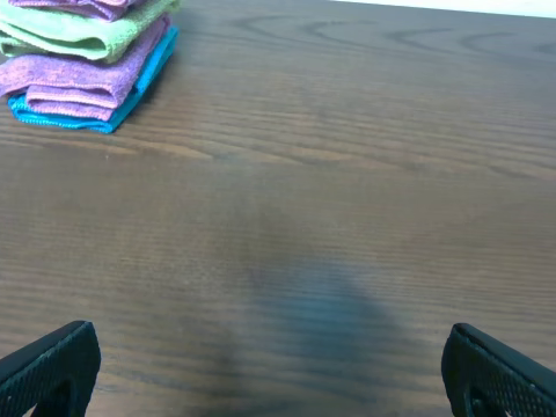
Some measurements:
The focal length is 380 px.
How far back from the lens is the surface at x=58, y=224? 10.2 in
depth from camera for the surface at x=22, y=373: 2.6 in
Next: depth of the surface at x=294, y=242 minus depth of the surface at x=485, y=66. -7.3 in
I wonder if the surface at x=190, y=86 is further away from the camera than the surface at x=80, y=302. Yes
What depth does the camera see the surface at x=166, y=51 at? 15.0 in
